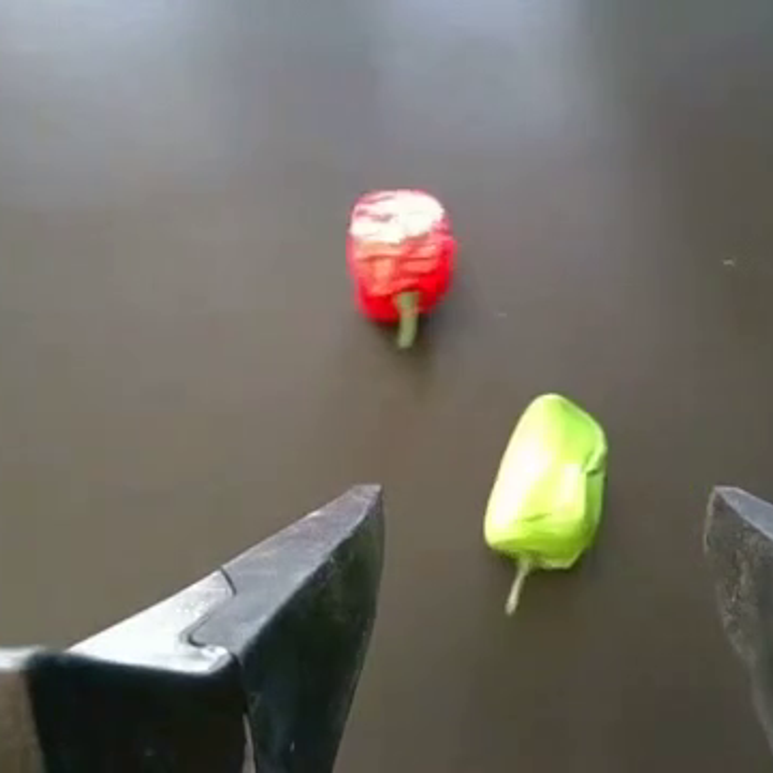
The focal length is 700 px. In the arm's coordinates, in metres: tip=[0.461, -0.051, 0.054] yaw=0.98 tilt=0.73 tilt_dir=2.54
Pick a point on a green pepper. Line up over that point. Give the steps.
Green pepper: at (542, 516)
Spot straight below the gripper: (535, 559)
Offset right in the picture: about 0.002 m
Offset up in the picture: about 0.008 m
Picture right, in the arm's axes = (cos(yaw), sin(yaw)) = (cos(0.98), sin(0.98)) = (0.557, 0.830)
Picture up, in the arm's axes = (-sin(yaw), cos(yaw)) = (-0.830, 0.557)
Move = offset right * picture right + offset up * picture up = 0.002 * (0.557, 0.830) + 0.008 * (-0.830, 0.557) = (-0.006, 0.006) m
New position = tip + move = (0.461, -0.051) + (-0.006, 0.006) = (0.455, -0.045) m
Length of the move = sqrt((-0.006)^2 + 0.006^2) = 0.008 m
Lined up to begin with (within 0.02 m)? 0.008 < 0.02, so yes
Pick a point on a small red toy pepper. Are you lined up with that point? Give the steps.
Small red toy pepper: at (400, 250)
Spot straight below the gripper: (535, 559)
Offset right in the picture: about -0.032 m
Offset up in the picture: about 0.074 m
Picture right, in the arm's axes = (cos(yaw), sin(yaw)) = (cos(0.98), sin(0.98)) = (0.557, 0.830)
Picture up, in the arm's axes = (-sin(yaw), cos(yaw)) = (-0.830, 0.557)
Move = offset right * picture right + offset up * picture up = -0.032 * (0.557, 0.830) + 0.074 * (-0.830, 0.557) = (-0.079, 0.015) m
New position = tip + move = (0.461, -0.051) + (-0.079, 0.015) = (0.382, -0.036) m
Length of the move = sqrt((-0.079)^2 + 0.015^2) = 0.080 m
Lined up (within 0.02 m)? 0.080 >= 0.02, so no
